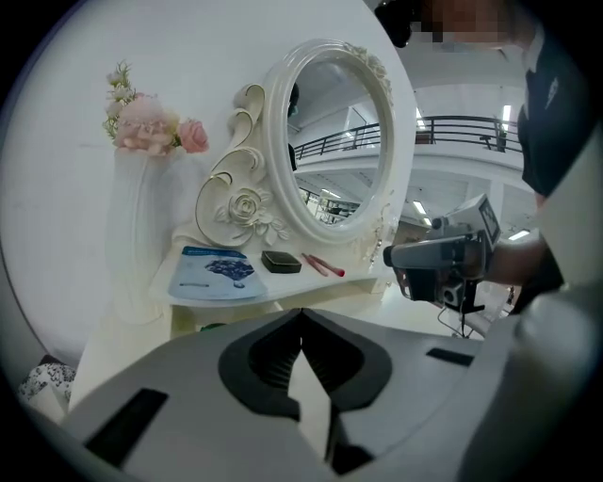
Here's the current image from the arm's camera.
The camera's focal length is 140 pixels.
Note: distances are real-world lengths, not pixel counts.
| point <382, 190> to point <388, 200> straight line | 6.1 cm |
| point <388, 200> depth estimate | 52.6 cm |
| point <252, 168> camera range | 23.6 cm |
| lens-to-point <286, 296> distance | 21.0 cm |
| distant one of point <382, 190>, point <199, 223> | point <382, 190> |
